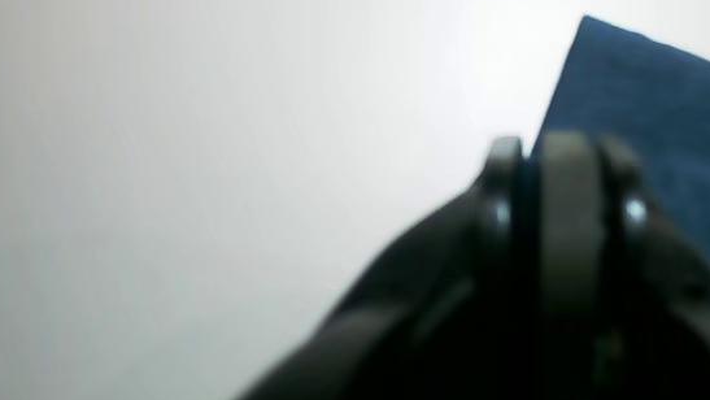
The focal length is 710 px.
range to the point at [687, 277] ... 8.2 cm
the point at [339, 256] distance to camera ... 16.4 cm
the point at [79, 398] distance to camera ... 16.3 cm
